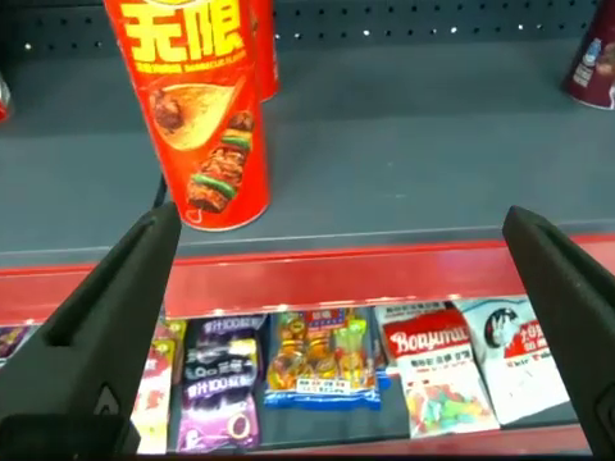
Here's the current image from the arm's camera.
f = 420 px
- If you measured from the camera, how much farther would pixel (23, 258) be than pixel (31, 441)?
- 21 cm
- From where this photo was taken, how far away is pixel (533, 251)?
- 11 cm
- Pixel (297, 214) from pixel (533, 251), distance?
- 18 cm
